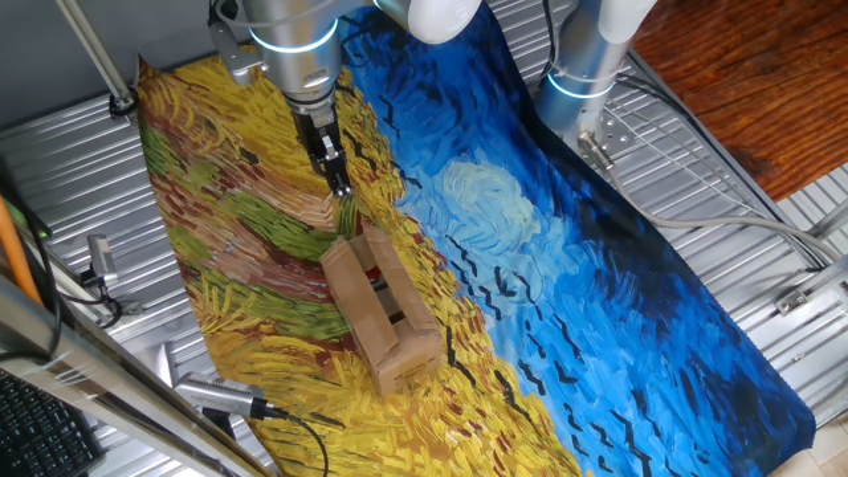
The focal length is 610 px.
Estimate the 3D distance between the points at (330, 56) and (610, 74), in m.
0.540
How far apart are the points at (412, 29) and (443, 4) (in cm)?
4.3
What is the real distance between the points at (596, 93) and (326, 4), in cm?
58.5
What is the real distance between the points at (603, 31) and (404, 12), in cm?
44.1
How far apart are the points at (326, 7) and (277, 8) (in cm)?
5.8
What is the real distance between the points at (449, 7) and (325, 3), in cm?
13.6
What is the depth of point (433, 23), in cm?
62.6
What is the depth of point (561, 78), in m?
1.066
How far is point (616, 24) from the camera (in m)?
0.923
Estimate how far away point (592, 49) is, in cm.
98.2
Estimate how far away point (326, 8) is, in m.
0.661
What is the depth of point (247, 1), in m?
0.637
